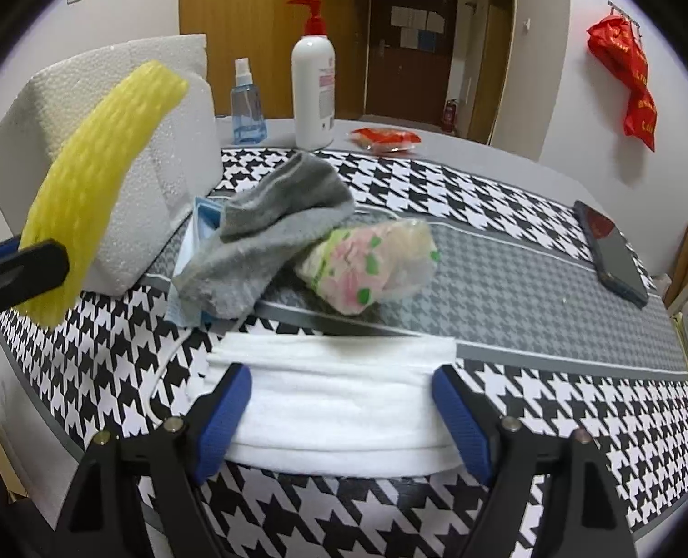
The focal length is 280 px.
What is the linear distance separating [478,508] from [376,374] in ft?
0.263

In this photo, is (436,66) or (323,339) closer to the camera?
(323,339)

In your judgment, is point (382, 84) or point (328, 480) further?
point (382, 84)

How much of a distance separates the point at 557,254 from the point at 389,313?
18.0 centimetres

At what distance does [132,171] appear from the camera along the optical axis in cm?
13.3

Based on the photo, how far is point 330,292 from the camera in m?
0.114

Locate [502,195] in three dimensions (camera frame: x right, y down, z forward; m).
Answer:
(0.173, -0.094, 0.261)

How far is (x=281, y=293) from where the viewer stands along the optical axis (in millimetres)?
157

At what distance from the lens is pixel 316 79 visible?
24.7 centimetres

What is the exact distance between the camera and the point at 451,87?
108.14 inches

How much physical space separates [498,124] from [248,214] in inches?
79.65

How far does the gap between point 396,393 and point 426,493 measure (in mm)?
47

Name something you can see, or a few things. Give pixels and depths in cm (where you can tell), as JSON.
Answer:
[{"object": "floral packet", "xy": [368, 261], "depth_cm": 9.6}, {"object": "block", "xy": [113, 166]}, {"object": "grey sock", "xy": [268, 239], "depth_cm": 13.5}, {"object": "mask", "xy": [341, 393], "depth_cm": 11.2}]

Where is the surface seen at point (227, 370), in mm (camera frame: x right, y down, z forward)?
(-47, 37, 101)

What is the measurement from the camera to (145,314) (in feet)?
0.467

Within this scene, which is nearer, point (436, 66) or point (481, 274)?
point (481, 274)

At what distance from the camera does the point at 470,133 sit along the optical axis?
88.53 inches

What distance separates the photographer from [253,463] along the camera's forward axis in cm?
9.1
